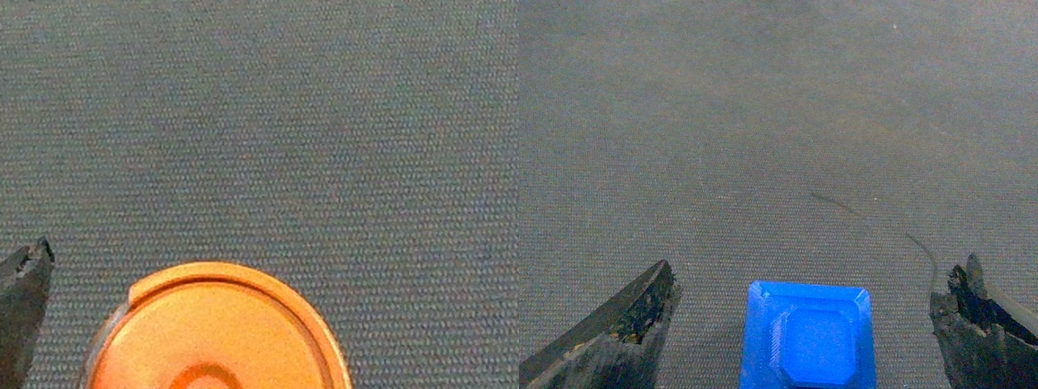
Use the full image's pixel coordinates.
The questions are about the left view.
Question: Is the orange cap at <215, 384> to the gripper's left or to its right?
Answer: Left.

